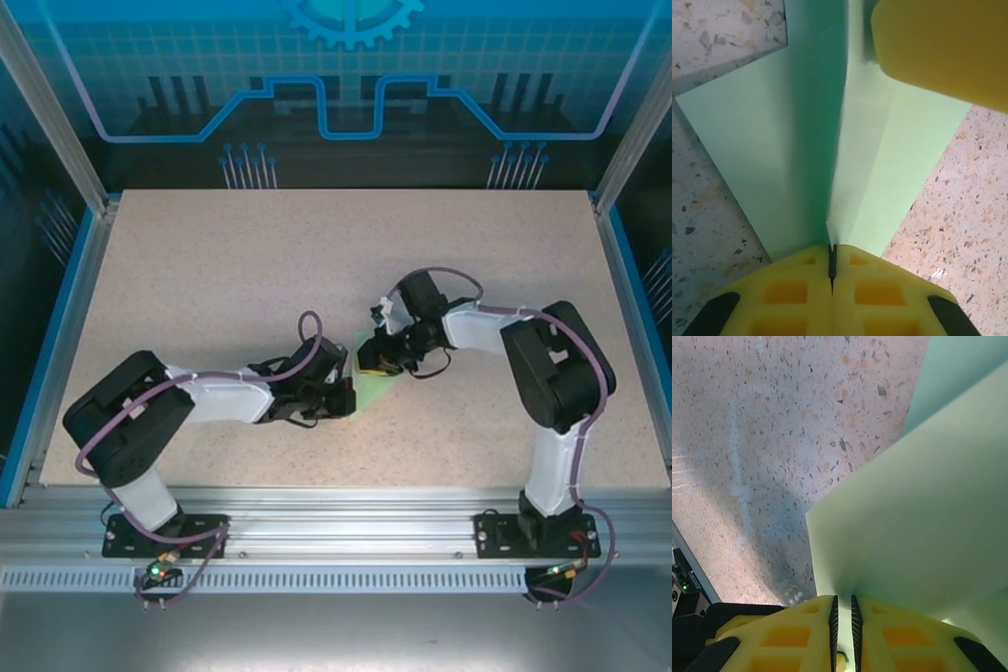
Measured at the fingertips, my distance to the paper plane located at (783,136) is four centimetres.
